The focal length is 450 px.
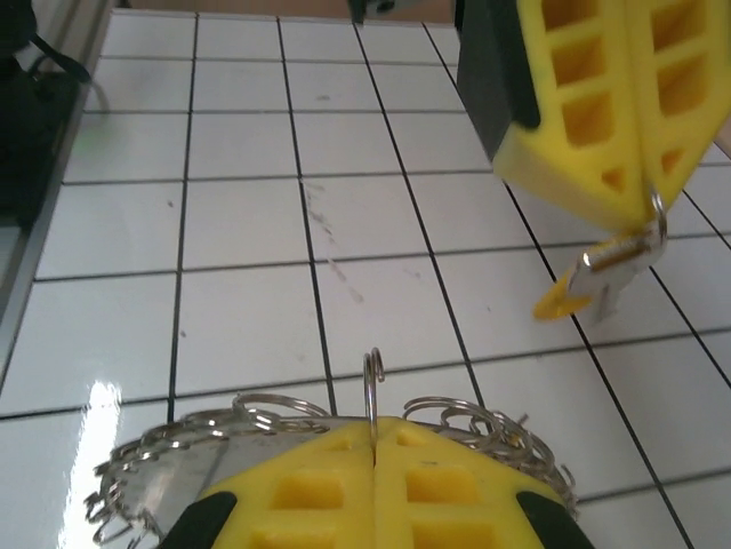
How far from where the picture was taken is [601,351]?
1.121 feet

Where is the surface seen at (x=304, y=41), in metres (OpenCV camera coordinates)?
(-0.076, -0.294, 0.556)

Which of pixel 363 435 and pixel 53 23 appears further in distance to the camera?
pixel 53 23

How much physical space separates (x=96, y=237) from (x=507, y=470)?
1.195 feet

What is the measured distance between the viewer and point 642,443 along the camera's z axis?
302 millimetres

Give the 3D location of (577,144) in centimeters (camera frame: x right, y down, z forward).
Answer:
(4.6, -2.9, 9.8)

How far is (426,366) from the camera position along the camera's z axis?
0.316 meters

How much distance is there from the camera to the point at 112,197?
0.371 m

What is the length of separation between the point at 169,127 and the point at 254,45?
181mm

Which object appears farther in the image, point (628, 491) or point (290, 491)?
point (628, 491)

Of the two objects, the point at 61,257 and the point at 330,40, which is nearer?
the point at 61,257

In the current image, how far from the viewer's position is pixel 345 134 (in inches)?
18.04

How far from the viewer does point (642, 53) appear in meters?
0.089

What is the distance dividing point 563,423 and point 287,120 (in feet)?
1.217

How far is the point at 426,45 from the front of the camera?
591 mm

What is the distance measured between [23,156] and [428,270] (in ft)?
1.148

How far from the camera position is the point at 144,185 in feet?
1.258
